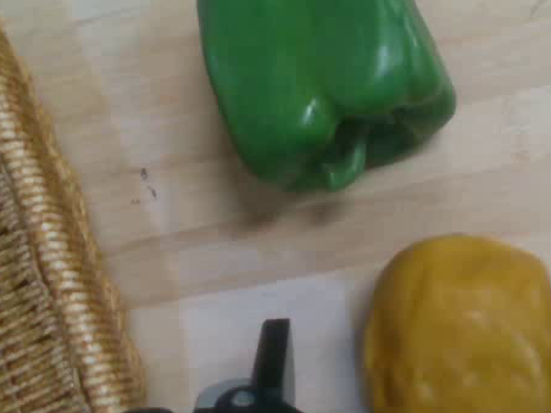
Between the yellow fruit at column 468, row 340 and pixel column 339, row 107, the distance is 0.075 metres.
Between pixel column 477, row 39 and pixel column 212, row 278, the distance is 0.124 metres.
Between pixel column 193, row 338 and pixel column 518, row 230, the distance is 0.118 metres.
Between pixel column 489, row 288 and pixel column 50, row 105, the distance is 0.175 metres.
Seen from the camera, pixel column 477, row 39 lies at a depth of 0.251 metres.
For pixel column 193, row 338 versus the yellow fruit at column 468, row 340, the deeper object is pixel column 193, row 338.
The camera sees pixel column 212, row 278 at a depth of 0.263 metres.
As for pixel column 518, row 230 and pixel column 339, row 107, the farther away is pixel column 518, row 230.
